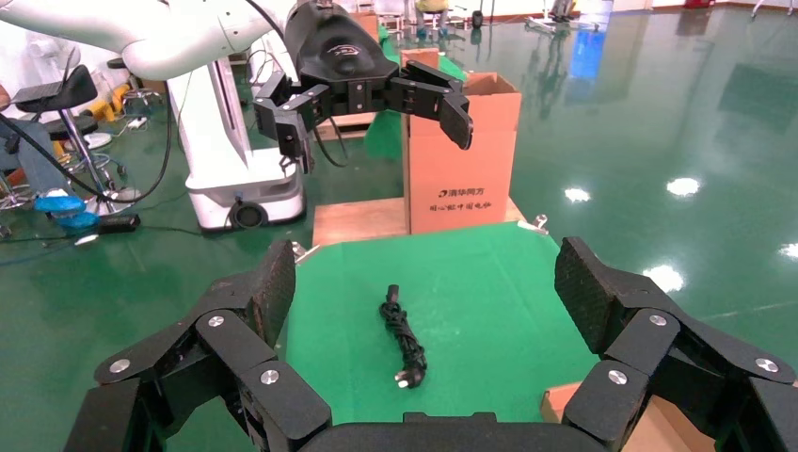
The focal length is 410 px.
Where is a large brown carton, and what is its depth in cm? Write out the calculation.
Pixel: (455, 178)
Endpoints: (405, 154), (513, 151)
Size in the image = √((513 − 405)² + (154 − 151)²) = 108 px
True size ≈ 39.5 cm
Distance from the camera = focal length × true size ÷ size in the image = 410 × 39.5 ÷ 108 = 150.0 cm
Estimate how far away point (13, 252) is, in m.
2.12
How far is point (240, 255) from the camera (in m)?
2.08
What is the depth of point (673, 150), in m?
2.55
